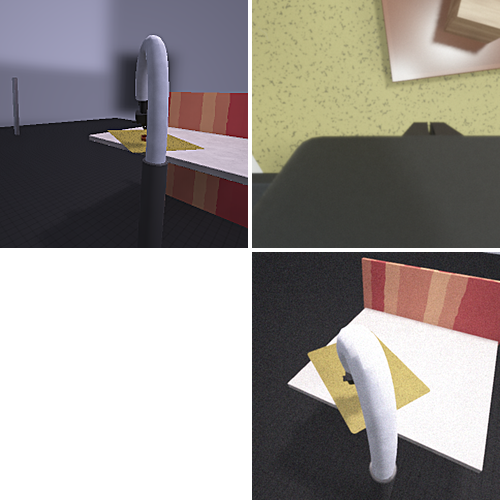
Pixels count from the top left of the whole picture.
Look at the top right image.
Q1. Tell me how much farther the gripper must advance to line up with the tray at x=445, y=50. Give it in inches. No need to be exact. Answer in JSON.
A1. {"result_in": 3}

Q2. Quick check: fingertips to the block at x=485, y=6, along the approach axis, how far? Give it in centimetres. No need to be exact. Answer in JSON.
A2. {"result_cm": 6}

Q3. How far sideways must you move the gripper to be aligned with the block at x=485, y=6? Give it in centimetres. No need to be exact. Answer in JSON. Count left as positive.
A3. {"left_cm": -4}

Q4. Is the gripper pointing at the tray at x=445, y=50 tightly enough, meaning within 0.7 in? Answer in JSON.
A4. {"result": false}

